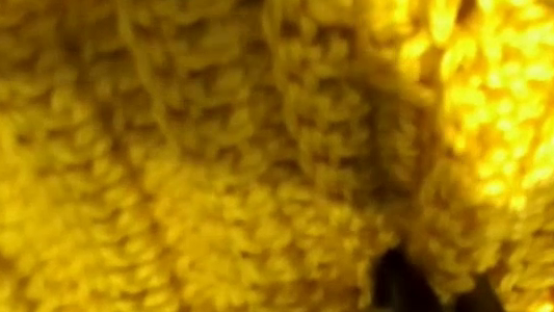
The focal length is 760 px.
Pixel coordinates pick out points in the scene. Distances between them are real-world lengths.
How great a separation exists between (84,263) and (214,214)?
0.028 metres

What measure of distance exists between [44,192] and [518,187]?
0.303 ft

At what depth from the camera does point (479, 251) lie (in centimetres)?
14.5

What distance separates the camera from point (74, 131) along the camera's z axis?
0.477ft

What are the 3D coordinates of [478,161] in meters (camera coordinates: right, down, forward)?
(0.037, 0.001, 0.140)

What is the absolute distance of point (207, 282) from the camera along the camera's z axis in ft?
0.510

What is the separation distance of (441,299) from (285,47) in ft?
0.181

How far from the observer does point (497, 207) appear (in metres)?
0.143

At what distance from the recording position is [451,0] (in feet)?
0.443

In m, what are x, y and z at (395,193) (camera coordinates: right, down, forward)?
(0.023, 0.007, 0.147)

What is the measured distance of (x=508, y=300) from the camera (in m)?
0.158

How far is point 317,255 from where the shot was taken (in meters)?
0.151

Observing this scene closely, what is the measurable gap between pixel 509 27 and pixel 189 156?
64 millimetres

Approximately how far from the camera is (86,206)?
0.150m

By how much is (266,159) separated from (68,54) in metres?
0.041

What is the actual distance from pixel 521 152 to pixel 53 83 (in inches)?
3.47

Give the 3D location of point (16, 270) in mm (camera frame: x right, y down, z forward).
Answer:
(-52, 23, 152)

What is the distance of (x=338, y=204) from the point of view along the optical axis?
14.9 cm
